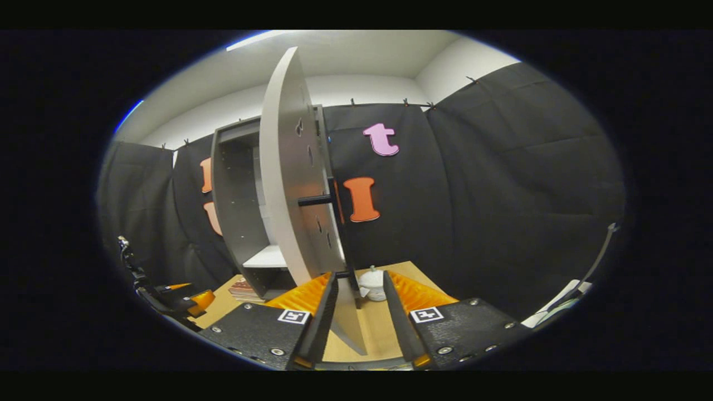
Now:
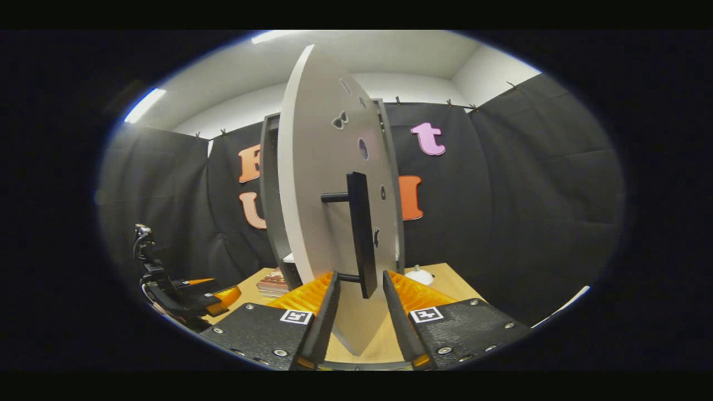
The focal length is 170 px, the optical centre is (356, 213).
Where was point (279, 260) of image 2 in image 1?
[240, 267]
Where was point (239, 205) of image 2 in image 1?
[204, 215]
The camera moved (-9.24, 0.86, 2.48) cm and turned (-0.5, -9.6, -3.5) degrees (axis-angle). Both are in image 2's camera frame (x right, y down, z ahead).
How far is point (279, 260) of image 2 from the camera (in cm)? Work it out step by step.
Same point in image 1: (240, 267)
Lens distortion: too large to triangulate
Estimated depth ~ 38.7 cm
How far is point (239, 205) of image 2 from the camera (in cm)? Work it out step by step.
Same point in image 1: (204, 215)
Lens distortion: too large to triangulate
Estimated depth ~ 79.0 cm
